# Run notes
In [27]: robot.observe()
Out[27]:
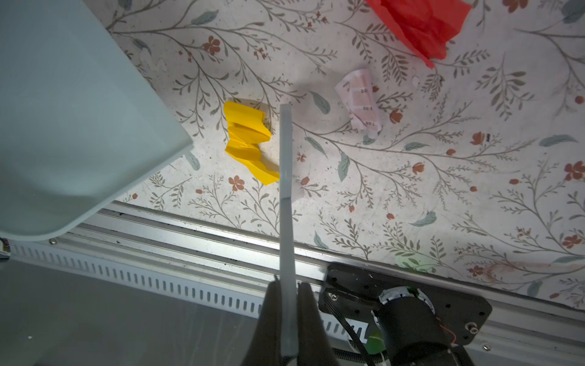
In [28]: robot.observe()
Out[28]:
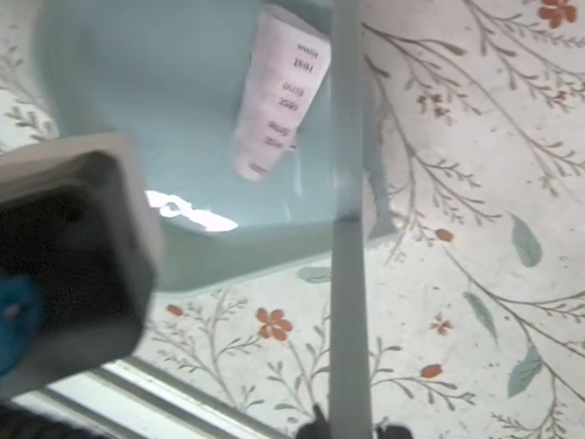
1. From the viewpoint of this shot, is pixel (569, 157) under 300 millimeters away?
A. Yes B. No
A
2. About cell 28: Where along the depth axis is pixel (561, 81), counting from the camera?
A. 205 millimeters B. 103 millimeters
A
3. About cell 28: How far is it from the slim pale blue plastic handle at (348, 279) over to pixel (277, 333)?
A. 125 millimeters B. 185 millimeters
B
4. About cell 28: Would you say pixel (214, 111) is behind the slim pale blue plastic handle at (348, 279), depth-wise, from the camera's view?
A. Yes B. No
A
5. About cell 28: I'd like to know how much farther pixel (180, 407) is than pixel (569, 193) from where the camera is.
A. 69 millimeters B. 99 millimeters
B
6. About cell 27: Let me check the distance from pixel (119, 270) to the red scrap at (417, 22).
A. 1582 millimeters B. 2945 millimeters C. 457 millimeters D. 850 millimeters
C
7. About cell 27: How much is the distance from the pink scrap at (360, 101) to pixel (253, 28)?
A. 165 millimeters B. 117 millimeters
B
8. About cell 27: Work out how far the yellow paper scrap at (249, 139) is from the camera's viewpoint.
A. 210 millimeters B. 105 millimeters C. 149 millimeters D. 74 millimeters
A
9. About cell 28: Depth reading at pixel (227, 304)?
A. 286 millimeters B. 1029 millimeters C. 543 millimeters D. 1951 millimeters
A
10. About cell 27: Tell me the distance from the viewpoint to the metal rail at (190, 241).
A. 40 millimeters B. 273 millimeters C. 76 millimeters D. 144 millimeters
B
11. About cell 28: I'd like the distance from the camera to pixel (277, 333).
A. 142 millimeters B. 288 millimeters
B
